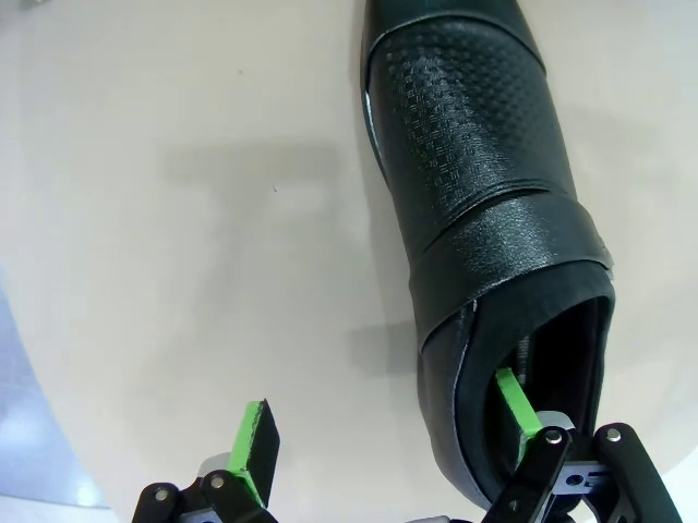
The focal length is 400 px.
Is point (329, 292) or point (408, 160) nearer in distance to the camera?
point (408, 160)

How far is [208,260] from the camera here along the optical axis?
0.593ft

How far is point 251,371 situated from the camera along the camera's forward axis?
0.199 m

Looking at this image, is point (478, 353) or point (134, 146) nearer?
point (478, 353)

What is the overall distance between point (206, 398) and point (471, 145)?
0.181 m

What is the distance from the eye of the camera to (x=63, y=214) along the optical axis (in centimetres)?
16.3

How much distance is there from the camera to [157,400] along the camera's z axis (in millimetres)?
197

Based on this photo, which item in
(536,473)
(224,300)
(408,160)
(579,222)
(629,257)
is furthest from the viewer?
(629,257)

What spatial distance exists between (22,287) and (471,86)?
24.2 cm

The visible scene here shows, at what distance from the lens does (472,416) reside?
0.395 feet

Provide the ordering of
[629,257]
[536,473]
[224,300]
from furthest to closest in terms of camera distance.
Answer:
1. [629,257]
2. [224,300]
3. [536,473]

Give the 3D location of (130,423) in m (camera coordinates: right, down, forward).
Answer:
(-0.132, 0.092, 0.199)

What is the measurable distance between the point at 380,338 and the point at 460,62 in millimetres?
138

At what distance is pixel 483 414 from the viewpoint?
122 millimetres

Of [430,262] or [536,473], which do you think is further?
[430,262]

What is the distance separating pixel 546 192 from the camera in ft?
0.367

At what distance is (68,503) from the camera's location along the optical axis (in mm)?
1263

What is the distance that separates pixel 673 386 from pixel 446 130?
0.339m

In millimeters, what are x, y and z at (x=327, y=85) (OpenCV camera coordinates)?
(-11, -83, 166)

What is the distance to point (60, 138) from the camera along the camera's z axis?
0.152 m

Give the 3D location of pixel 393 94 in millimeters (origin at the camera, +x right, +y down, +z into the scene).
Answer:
(15, -62, 132)

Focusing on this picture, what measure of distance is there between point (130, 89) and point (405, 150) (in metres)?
0.131

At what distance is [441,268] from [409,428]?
5.56 inches
